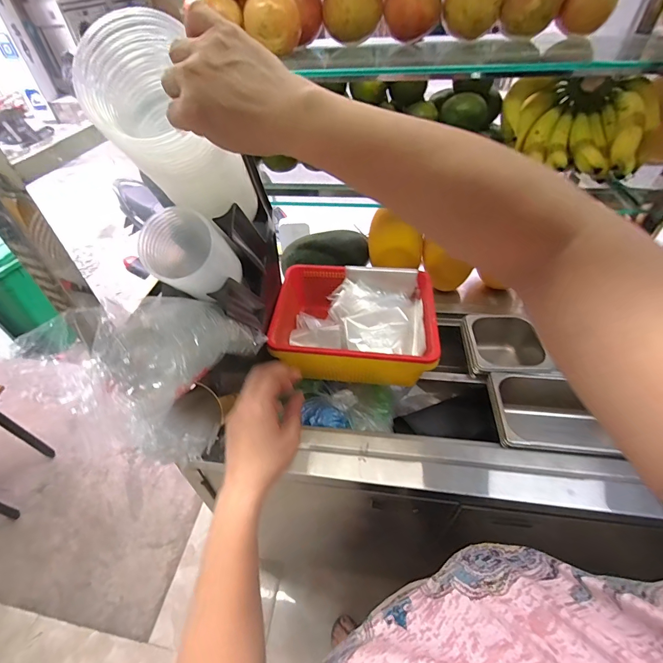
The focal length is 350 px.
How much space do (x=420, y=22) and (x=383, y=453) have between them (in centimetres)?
74.7

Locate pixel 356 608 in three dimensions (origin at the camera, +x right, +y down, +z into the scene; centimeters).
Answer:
(8.4, 94.6, 113.6)

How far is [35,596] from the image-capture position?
1.194 m

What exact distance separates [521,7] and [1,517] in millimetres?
2232

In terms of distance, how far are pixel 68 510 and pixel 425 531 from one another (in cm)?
143.9

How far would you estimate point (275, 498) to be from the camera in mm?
1258

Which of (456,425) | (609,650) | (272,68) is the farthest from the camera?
(456,425)

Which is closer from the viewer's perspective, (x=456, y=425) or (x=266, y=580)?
(x=456, y=425)

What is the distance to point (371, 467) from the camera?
616 millimetres

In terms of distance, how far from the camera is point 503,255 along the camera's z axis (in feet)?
0.750

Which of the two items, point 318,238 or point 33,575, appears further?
point 33,575

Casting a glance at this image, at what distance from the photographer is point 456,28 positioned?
0.650 meters

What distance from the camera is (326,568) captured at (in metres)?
1.190

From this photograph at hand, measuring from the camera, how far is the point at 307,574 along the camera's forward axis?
118.0 centimetres

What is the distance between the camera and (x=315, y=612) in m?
1.136

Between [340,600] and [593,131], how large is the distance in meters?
1.460

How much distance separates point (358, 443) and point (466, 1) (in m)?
0.775

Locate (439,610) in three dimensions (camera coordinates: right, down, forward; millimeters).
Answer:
(78, 203, 244)

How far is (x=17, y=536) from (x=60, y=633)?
484 mm

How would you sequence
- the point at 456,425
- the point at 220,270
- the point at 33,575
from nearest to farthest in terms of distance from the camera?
the point at 220,270
the point at 456,425
the point at 33,575

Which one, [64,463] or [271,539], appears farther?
[64,463]

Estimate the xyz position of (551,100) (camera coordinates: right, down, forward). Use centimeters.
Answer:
(43.3, -45.3, 73.0)

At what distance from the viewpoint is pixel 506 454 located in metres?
0.626
